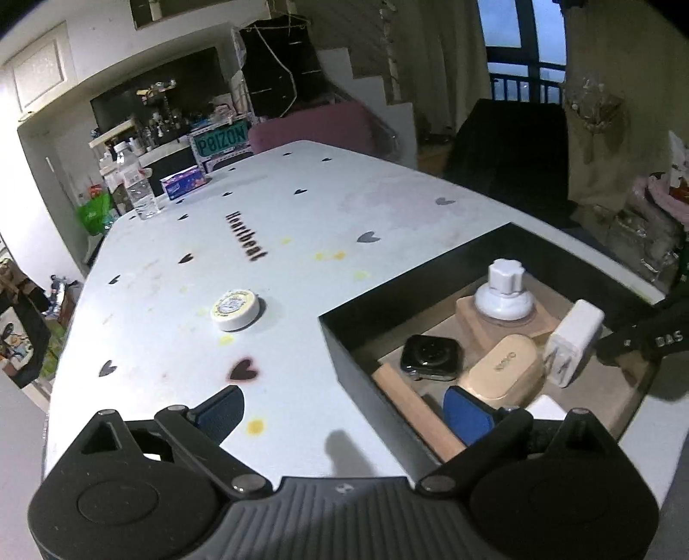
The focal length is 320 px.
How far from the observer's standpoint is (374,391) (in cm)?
15.7

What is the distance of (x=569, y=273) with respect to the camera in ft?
0.697

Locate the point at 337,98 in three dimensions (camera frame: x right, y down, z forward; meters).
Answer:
(-0.042, -1.361, 1.697)

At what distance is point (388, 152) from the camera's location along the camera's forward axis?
2127 mm

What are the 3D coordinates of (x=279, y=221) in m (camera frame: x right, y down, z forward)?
(-0.102, -0.145, 0.483)

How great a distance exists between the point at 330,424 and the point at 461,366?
4.15 inches

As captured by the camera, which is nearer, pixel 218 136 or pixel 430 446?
pixel 430 446

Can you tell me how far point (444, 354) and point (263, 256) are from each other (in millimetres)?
276

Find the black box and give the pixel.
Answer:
(344, 344)

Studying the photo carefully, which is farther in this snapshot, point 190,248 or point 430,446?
point 190,248

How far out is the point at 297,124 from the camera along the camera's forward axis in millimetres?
1550

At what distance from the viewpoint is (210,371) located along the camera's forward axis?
27.2 cm

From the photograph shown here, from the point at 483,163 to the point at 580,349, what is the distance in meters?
0.884

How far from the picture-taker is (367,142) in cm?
178.7

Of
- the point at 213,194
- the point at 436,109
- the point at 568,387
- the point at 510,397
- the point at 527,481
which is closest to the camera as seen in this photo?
the point at 527,481

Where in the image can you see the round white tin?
[236, 309]

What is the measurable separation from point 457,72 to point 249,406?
2.835 metres

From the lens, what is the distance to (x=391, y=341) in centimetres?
24.5

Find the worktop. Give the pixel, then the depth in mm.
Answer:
[301, 206], 510 mm

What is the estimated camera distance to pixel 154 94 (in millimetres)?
1281
